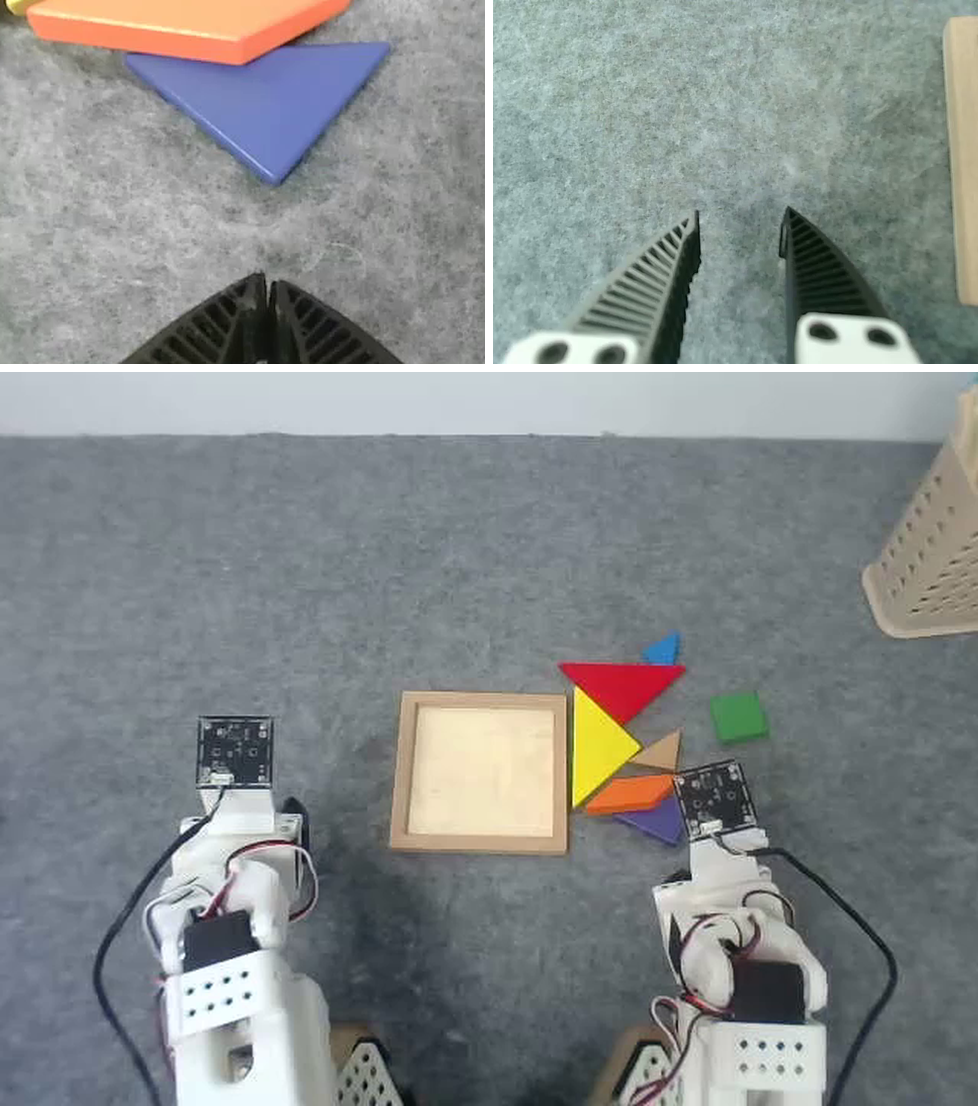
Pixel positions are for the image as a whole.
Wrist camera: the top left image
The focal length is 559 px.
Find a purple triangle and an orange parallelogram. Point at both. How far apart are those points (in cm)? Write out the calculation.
Purple triangle: pixel (268, 99), depth ≈ 13.4 cm
Orange parallelogram: pixel (189, 9), depth ≈ 13.2 cm
Offset in the image plane ≈ 2.8 cm
Depth offset = 13.4 − 13.2 = 0.2 cm
Distance = √(offset in the image plane² + depth offset²) = √(2.8² + 0.2²) = 2.8 cm
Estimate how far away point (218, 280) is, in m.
0.135
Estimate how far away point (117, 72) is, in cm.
13.7
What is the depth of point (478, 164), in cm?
14.4
